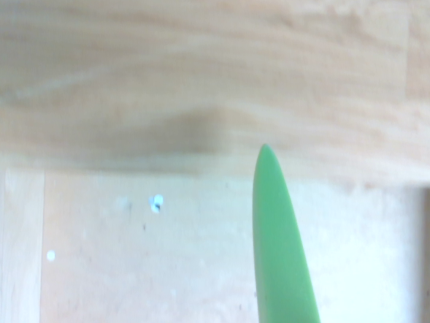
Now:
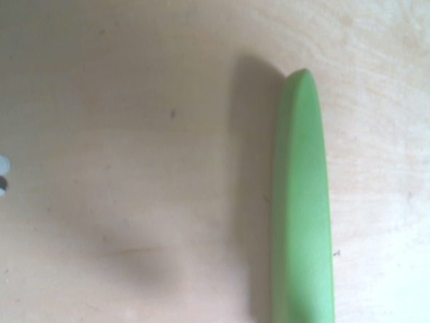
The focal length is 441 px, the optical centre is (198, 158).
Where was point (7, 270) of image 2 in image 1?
[156, 241]
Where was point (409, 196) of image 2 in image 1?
[316, 226]
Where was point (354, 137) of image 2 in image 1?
[296, 201]
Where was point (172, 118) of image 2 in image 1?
[225, 187]
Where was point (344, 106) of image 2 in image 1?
[293, 188]
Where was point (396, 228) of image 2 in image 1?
[310, 238]
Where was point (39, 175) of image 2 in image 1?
[172, 205]
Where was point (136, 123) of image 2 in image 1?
[211, 189]
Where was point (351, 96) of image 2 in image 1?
[295, 185]
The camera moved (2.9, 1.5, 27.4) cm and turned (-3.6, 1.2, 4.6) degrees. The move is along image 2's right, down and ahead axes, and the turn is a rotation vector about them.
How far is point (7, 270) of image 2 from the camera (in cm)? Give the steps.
In image 1: (156, 241)
Lens distortion: small
Without the rotation = (156, 241) rotated by (3.6, -1.2, -4.6) degrees = (153, 216)
Disparity in x = 153 - 7 = 146 px
Pixels from centre = 153 - 198 = -45 px
Depth = (focal length * move right - pixels from centre * move ahead) / disparity = (441 * 2.9 - (-45) * 27.4) / 146 = (1278.9 - (-1233)) / 146 = 2511.9 / 146 = 17.2 cm
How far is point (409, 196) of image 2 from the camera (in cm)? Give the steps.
In image 1: (316, 226)
Lens distortion: small
Without the rotation = (316, 226) rotated by (3.6, -1.2, -4.6) degrees = (309, 188)
Disparity in x = 309 - 409 = -100 px
Pixels from centre = 309 - 198 = 111 px
Depth = (focal length * move right - pixels from centre * move ahead) / disparity = (441 * 2.9 - 111 * 27.4) / (-100) = (1278.9 - 3041.4) / (-100) = -1762.5 / (-100) = 17.6 cm
